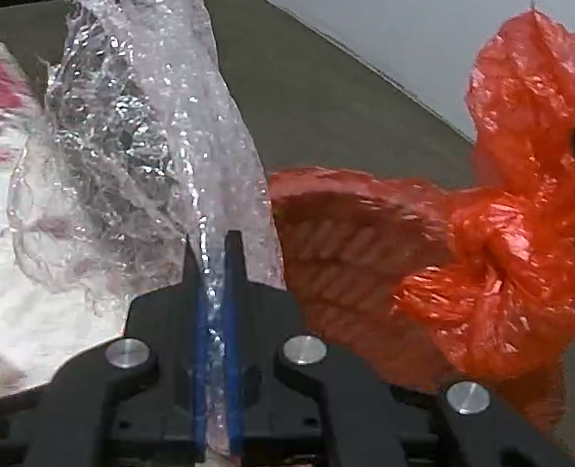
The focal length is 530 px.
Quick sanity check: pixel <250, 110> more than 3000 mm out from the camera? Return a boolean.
False
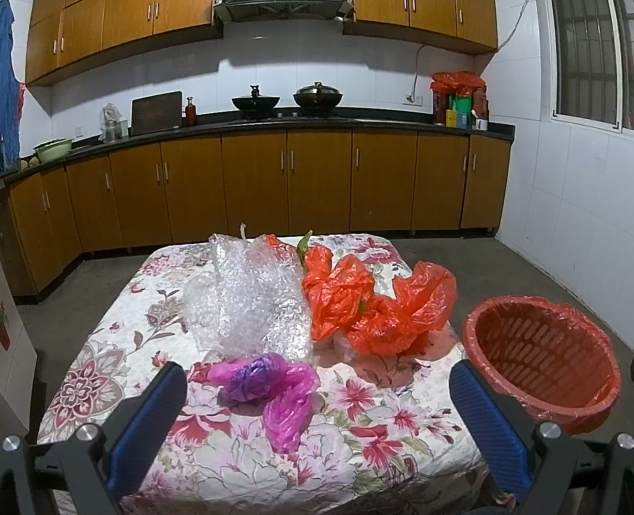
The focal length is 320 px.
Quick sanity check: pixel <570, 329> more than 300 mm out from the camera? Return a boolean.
True
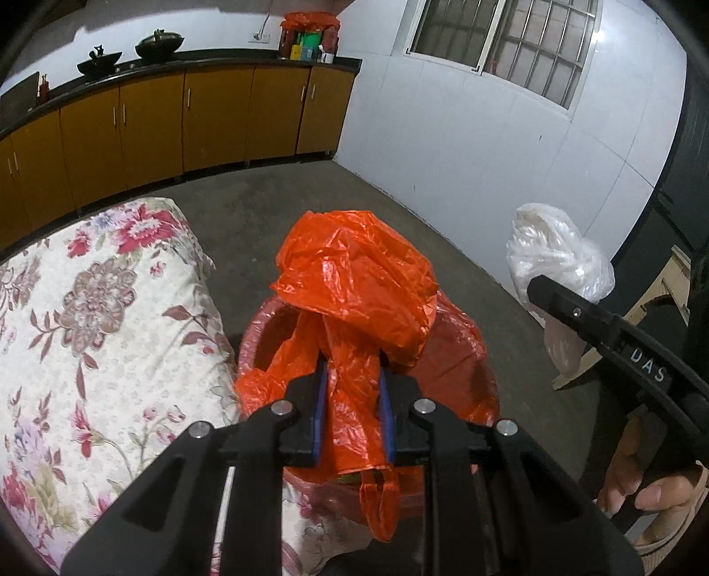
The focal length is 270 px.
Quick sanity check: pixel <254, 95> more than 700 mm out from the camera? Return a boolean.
True
